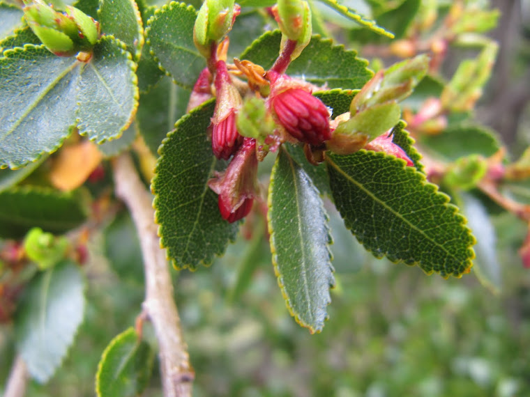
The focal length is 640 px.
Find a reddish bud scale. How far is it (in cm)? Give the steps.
Pixel: (225, 115)
Edges: (223, 60), (225, 159)
Apparent size = √((225 - 223)² + (159 - 60)²) = 99 px
Physical size ≈ 1.1 cm
Depth = focal length · physical size / apparent size = 640 · 1.1 / 99 = 7.1 cm
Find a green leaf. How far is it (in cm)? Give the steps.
Pixel: (299, 242)
Edges: (282, 149), (314, 331)
Apparent size = √((314 - 282)² + (331 - 149)²) = 185 px
Physical size ≈ 2.1 cm
Depth = focal length · physical size / apparent size = 640 · 2.1 / 185 = 7.3 cm
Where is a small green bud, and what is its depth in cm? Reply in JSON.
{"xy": [391, 83], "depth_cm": 6.6}
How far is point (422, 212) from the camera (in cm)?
7.2
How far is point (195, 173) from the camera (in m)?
0.079
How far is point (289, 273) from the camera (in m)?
0.071
